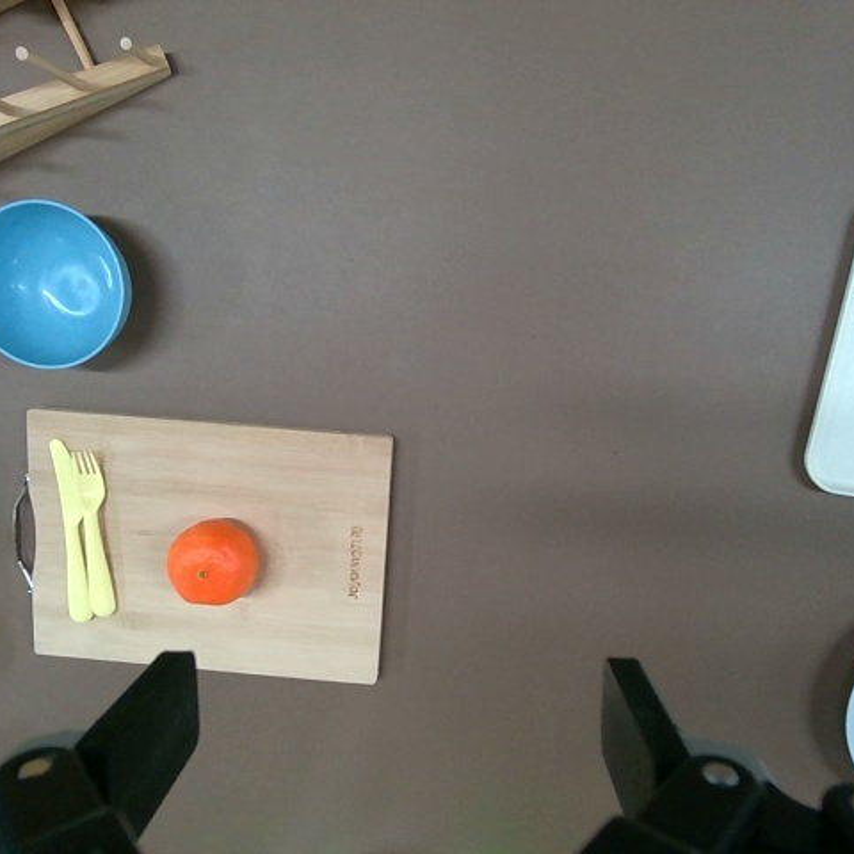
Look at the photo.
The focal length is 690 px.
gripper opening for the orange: 7.9cm
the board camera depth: 62.1cm
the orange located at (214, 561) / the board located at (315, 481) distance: 11.0cm
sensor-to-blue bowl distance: 58.9cm
